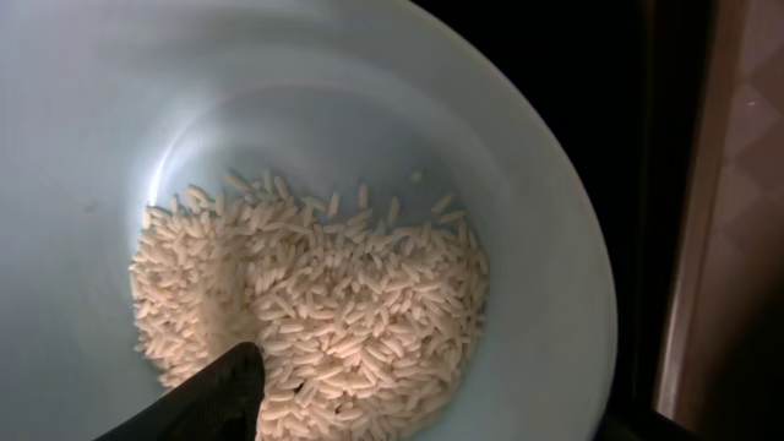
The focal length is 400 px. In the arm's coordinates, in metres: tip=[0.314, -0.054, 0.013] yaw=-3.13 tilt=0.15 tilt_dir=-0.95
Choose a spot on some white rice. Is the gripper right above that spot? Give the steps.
White rice: at (355, 308)
Where the gripper would land: (391, 356)
Gap right in the picture: about -0.009 m
Gap up in the picture: about 0.011 m
Picture right, in the arm's axes = (cos(yaw), sin(yaw)) = (cos(-3.13), sin(-3.13)) = (-1.000, -0.012)
Picture up, in the arm's axes = (-sin(yaw), cos(yaw)) = (0.012, -1.000)
Move = gap right * picture right + gap up * picture up = -0.009 * (-1.000, -0.012) + 0.011 * (0.012, -1.000) = (0.009, -0.011) m
Goal = tip + move = (0.314, -0.054) + (0.009, -0.011) = (0.323, -0.065) m
Length of the move = sqrt(0.009^2 + (-0.011)^2) = 0.014 m
Lined up (within 0.02 m)? 0.014 < 0.02, so yes
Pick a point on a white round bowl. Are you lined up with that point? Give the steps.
White round bowl: at (162, 92)
Where the gripper would land: (391, 356)
Gap right in the picture: about -0.056 m
Gap up in the picture: about 0.061 m
Picture right, in the arm's axes = (cos(yaw), sin(yaw)) = (cos(-3.13), sin(-3.13)) = (-1.000, -0.012)
Picture up, in the arm's axes = (-sin(yaw), cos(yaw)) = (0.012, -1.000)
Move = gap right * picture right + gap up * picture up = -0.056 * (-1.000, -0.012) + 0.061 * (0.012, -1.000) = (0.057, -0.060) m
Goal = tip + move = (0.314, -0.054) + (0.057, -0.060) = (0.371, -0.114) m
Length of the move = sqrt(0.057^2 + (-0.060)^2) = 0.083 m
Lined up (within 0.02 m)? 0.083 >= 0.02, so no
